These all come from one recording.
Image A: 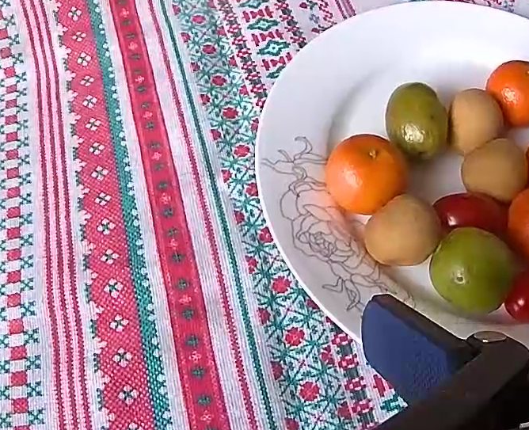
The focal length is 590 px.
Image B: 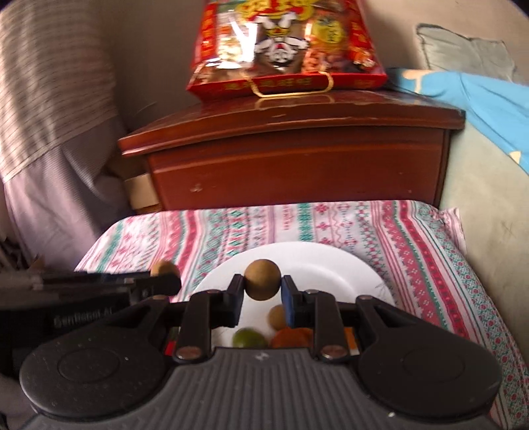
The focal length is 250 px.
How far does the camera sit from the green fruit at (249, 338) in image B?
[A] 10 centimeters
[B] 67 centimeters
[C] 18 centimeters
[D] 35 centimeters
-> [C] 18 centimeters
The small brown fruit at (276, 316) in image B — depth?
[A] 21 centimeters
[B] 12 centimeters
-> [A] 21 centimeters
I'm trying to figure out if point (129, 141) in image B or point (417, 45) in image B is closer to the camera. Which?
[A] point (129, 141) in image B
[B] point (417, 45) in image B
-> [A] point (129, 141) in image B
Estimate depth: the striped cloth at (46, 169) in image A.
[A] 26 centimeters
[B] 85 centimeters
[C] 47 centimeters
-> [A] 26 centimeters
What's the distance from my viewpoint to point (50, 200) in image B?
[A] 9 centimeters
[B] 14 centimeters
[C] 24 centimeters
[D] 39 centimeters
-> [D] 39 centimeters
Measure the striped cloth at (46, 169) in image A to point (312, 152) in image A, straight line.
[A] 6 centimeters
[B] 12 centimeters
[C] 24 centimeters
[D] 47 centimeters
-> [B] 12 centimeters
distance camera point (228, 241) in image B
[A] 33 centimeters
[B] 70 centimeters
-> [A] 33 centimeters
